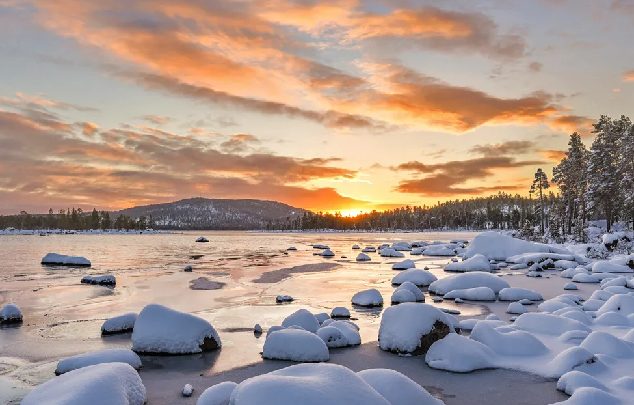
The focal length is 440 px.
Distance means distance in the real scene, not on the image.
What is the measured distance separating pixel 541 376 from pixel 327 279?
18.6m

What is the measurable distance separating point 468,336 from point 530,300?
309 inches

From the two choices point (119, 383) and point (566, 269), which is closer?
point (119, 383)

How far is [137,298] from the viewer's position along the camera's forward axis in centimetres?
2000

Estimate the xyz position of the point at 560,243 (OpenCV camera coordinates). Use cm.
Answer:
(2950, 497, 5386)

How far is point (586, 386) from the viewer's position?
8.31 m

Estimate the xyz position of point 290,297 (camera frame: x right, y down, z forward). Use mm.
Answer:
(-1150, 4080, 19243)

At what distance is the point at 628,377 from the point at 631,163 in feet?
164

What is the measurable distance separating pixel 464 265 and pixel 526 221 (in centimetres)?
4855

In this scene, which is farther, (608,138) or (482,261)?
(608,138)

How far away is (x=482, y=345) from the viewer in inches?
430

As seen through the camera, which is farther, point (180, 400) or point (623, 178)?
point (623, 178)

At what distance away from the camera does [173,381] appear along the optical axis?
945 cm

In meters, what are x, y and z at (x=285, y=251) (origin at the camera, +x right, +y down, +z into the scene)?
(-4.05, 6.19, 56.51)

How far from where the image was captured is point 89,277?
2572 cm

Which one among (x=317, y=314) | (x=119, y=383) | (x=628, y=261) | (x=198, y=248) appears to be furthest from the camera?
(x=198, y=248)

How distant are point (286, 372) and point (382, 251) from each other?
44.3 meters

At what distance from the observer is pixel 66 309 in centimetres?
1738

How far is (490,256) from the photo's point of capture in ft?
131

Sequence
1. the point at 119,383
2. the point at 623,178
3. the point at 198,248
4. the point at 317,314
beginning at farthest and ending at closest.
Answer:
the point at 198,248, the point at 623,178, the point at 317,314, the point at 119,383

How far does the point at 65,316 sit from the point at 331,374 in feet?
41.8

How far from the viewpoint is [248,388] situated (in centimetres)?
707

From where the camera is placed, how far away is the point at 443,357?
34.3 ft
